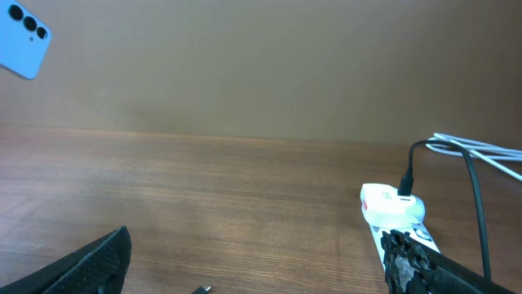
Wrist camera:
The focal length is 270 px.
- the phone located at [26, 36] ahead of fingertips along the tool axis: 24 cm.
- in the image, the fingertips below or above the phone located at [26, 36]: Below.
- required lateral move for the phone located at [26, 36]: Left.
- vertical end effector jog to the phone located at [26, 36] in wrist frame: Up by 6 cm.
